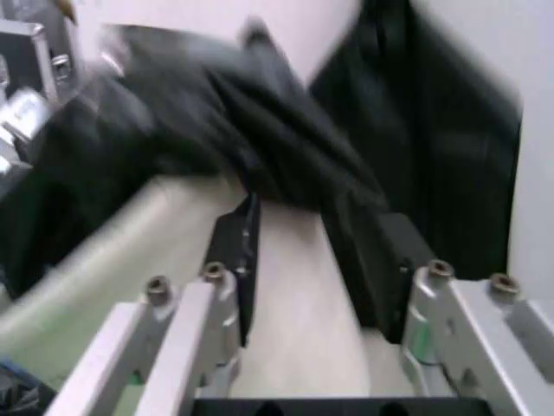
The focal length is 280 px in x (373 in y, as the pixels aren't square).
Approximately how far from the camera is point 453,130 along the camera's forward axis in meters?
0.302

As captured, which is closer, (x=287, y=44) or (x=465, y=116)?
(x=465, y=116)

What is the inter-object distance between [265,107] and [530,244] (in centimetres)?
36.3

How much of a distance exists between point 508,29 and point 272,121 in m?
0.326

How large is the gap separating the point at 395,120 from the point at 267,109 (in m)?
0.262

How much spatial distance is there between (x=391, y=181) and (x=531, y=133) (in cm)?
14.8

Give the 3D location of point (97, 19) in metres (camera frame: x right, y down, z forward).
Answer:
(-0.428, -0.348, 0.677)

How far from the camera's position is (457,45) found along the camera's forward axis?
1.051 feet

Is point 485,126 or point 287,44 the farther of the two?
point 287,44

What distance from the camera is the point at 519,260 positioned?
0.333 metres

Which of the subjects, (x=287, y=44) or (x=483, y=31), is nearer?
(x=483, y=31)

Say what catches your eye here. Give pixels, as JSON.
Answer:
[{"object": "garbage bag", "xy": [199, 130]}, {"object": "trash bin", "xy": [294, 302]}]

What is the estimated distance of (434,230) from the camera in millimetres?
339

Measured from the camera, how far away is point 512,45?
30.3 centimetres

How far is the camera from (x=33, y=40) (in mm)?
849

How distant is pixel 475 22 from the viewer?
1.037 ft

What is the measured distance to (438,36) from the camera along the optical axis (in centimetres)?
31.2

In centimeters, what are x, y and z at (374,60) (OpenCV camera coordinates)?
(12.4, -13.9, 34.6)
